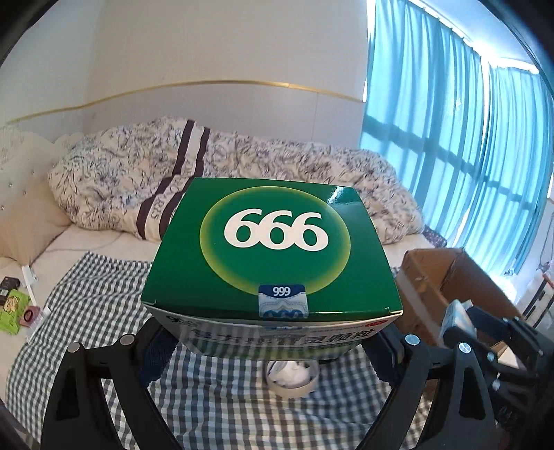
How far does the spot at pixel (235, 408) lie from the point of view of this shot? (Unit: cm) Approximately 23.9 cm.
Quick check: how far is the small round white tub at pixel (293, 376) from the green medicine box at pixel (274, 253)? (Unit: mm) Approximately 273 mm.
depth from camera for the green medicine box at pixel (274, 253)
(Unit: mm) Approximately 75 mm.
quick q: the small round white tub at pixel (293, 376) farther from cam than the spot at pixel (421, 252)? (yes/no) No.
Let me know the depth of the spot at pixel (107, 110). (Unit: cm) Approximately 98.4 cm.
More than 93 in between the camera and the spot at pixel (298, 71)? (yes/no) No.
